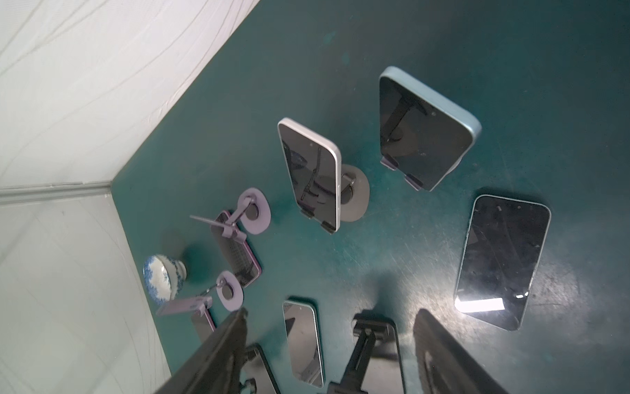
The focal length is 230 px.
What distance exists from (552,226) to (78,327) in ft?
3.28

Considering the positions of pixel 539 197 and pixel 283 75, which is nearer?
pixel 539 197

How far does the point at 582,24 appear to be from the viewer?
21.3 cm

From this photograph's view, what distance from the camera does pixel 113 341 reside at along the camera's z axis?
0.68 meters

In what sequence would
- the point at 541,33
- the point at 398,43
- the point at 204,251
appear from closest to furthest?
1. the point at 541,33
2. the point at 398,43
3. the point at 204,251

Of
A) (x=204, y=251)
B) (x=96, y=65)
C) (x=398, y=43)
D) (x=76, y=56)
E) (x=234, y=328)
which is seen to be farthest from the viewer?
(x=204, y=251)

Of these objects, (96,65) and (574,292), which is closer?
(574,292)

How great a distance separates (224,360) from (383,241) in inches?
11.59

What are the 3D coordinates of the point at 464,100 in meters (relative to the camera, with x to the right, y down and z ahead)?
(0.182, -0.110, 0.272)

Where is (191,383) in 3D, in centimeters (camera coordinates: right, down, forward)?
(-3.3, 4.7, 6.6)

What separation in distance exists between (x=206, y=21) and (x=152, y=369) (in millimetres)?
866

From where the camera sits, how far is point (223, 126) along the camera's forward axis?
0.50 metres

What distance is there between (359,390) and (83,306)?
2.544ft

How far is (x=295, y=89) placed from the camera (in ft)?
1.30

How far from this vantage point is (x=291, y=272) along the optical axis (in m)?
0.45

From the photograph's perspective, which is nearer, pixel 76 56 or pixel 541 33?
pixel 541 33

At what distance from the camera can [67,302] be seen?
64.3 cm

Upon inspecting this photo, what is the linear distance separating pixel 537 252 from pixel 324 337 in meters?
0.34

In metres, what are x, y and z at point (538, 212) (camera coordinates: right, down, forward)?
(0.247, 0.016, 0.246)

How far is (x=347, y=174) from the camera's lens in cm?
36.0

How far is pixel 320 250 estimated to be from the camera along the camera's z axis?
406 mm

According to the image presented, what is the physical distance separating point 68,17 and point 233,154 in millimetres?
281

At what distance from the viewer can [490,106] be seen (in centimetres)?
25.9
